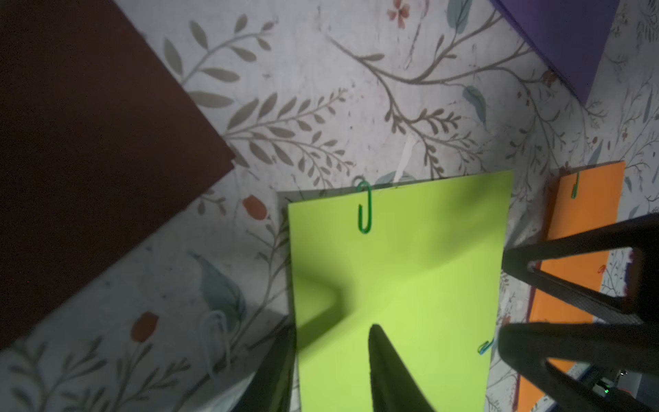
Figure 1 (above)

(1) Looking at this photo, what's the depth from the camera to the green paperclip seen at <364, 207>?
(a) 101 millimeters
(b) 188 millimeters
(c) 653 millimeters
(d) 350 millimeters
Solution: a
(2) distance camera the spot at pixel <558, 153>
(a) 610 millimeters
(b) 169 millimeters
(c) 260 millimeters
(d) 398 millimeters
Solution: b
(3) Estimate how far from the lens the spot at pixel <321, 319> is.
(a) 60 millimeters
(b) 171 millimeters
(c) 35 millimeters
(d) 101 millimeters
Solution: d
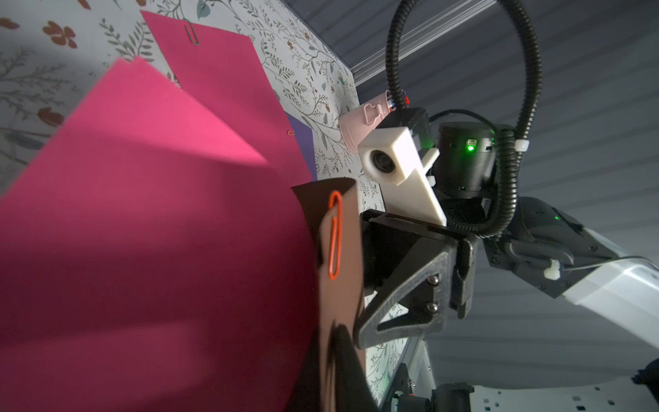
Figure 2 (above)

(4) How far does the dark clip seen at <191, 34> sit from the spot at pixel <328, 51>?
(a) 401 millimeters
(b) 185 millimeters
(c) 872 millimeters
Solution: a
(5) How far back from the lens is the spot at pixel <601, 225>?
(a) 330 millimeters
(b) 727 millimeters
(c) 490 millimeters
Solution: c
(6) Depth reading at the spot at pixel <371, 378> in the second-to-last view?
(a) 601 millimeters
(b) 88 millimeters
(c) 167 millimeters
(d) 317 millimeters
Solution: b
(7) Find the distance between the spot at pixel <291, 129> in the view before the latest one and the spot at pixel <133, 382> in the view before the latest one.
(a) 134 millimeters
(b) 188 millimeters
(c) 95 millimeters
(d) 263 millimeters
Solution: c
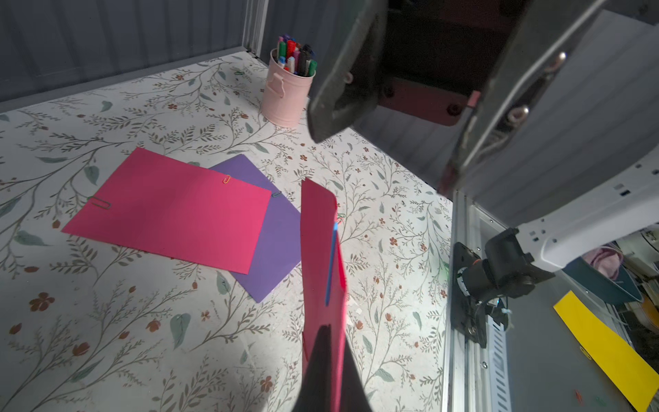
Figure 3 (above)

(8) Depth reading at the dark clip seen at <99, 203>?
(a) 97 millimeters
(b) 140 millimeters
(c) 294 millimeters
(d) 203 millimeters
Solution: c
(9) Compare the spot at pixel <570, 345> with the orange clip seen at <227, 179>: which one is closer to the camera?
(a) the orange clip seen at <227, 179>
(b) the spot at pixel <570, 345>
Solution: a
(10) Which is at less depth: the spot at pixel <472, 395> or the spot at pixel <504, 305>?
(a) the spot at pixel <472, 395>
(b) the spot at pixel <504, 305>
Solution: a
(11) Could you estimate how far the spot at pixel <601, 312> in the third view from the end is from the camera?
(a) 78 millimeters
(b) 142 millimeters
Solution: b
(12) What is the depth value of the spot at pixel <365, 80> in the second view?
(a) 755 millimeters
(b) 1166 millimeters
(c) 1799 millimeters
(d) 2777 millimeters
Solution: a
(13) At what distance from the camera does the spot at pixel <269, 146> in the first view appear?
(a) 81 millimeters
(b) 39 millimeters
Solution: a
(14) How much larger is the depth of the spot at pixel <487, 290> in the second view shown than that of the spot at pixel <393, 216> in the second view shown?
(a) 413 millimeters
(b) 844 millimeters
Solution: a
